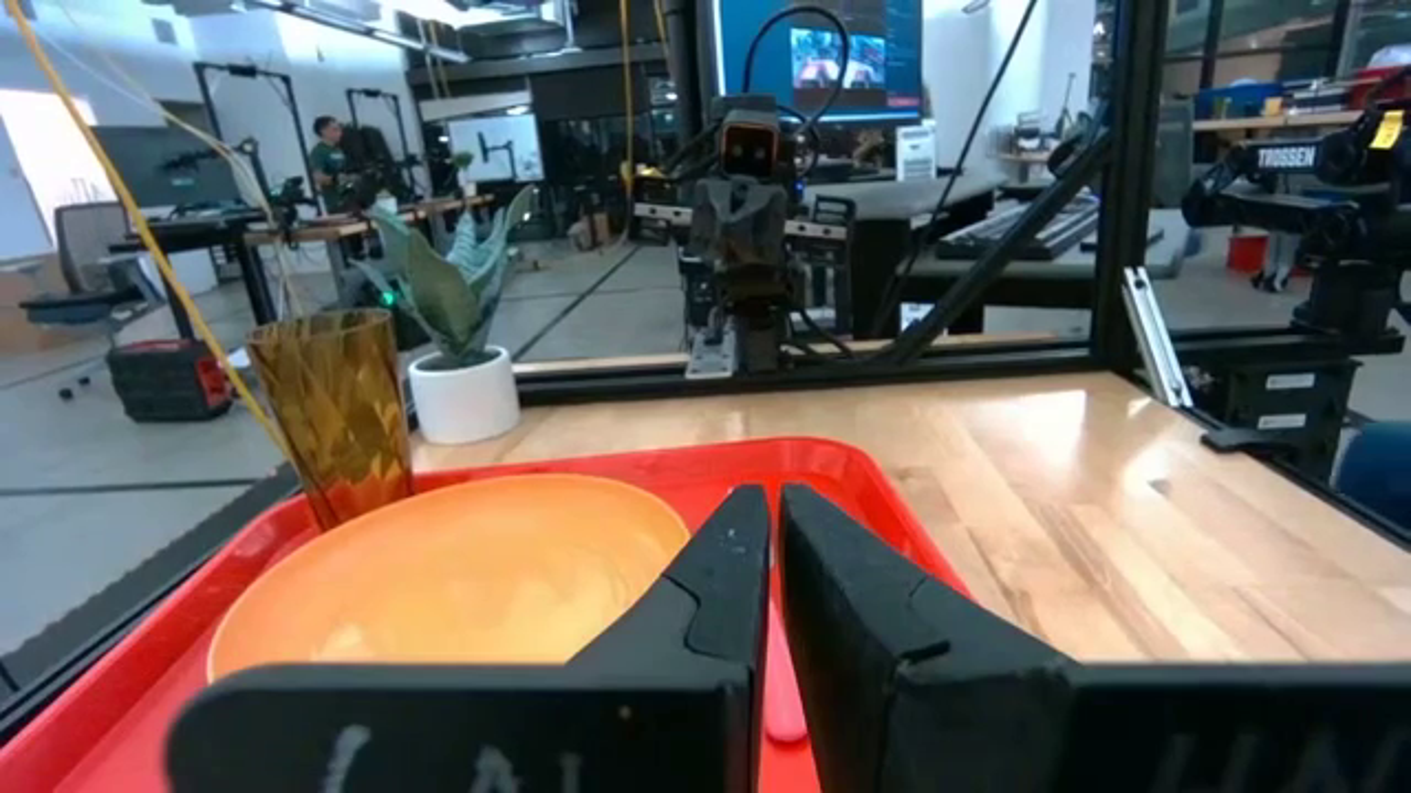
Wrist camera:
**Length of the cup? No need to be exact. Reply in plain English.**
My estimate is 14 cm.

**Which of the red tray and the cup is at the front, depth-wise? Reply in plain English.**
The red tray.

